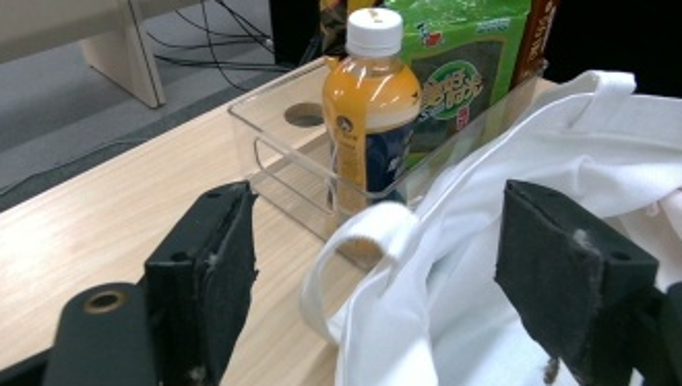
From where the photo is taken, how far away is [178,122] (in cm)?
161.5

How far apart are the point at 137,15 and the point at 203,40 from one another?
0.66 meters

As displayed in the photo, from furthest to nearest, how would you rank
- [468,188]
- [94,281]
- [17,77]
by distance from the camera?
[17,77]
[94,281]
[468,188]

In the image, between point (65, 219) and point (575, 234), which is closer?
point (575, 234)

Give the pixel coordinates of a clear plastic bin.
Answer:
(290,143)

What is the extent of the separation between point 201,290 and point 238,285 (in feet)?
0.06

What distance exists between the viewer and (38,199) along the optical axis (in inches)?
15.19

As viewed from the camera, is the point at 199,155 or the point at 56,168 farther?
the point at 56,168

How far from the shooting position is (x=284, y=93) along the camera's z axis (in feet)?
1.28

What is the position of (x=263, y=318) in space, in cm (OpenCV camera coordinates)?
(-5.2, 8.4, 30.3)

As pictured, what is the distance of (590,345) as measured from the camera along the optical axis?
7.2 cm

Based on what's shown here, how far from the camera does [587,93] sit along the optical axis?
256mm

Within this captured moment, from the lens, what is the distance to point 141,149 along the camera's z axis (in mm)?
440

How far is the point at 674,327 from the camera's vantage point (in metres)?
0.06

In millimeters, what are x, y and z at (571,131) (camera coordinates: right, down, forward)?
(142, -38, 275)

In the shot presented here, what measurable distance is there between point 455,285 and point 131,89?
175.2cm

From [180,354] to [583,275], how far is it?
0.07 metres

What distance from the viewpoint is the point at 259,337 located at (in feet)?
0.96
